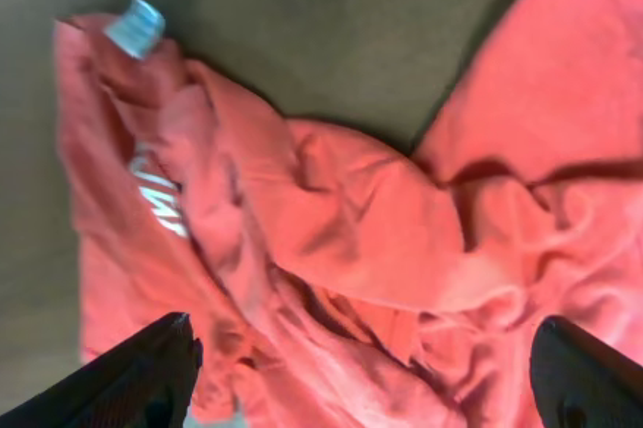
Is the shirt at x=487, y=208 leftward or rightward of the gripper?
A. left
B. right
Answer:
B
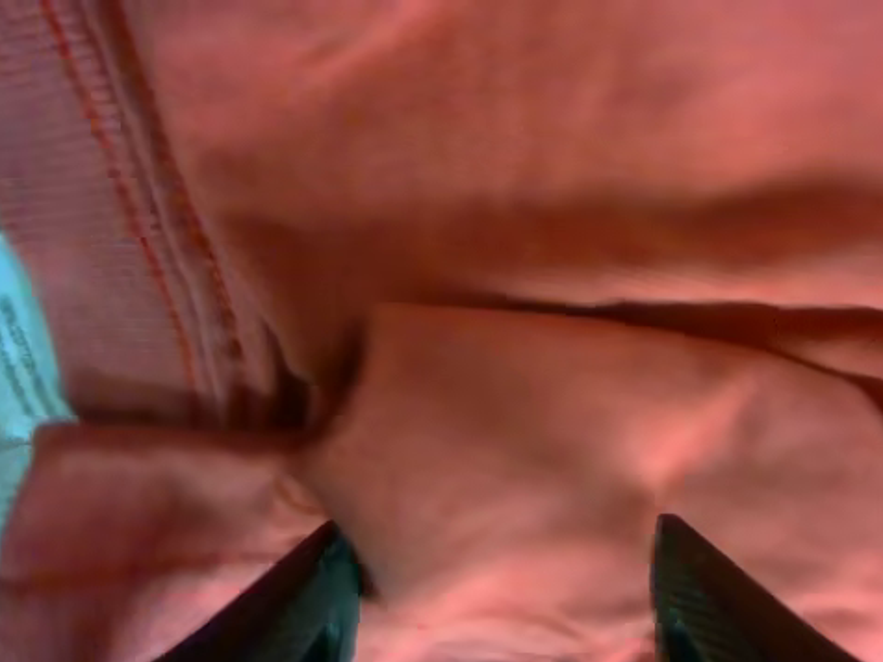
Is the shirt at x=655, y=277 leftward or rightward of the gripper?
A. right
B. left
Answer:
A
